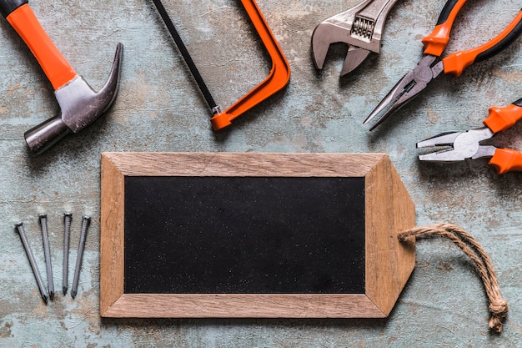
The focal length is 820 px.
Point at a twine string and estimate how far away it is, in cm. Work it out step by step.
Position in the image: (477, 259)
Opposite edges: (434, 224), (507, 313)
Apparent size = sqrt((507 - 434)**2 + (313 - 224)**2) = 115 px
True size ~ 9.7 cm
Distance = focal length * true size / apparent size = 820 * 9.7 / 115 = 69.2 cm
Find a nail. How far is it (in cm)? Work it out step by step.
Position in the image: (47, 254)
Opposite edges: (42, 214), (52, 300)
Apparent size = sqrt((52 - 42)**2 + (300 - 214)**2) = 87 px
True size ~ 7.3 cm
Distance = focal length * true size / apparent size = 820 * 7.3 / 87 = 68.8 cm
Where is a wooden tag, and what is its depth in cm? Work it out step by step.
Position in the image: (253, 235)
Opposite edges: (102, 235), (413, 243)
Apparent size = sqrt((413 - 102)**2 + (243 - 235)**2) = 311 px
True size ~ 26.1 cm
Distance = focal length * true size / apparent size = 820 * 26.1 / 311 = 68.8 cm
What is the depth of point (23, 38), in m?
0.68
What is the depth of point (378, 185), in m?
0.69
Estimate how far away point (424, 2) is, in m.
0.70
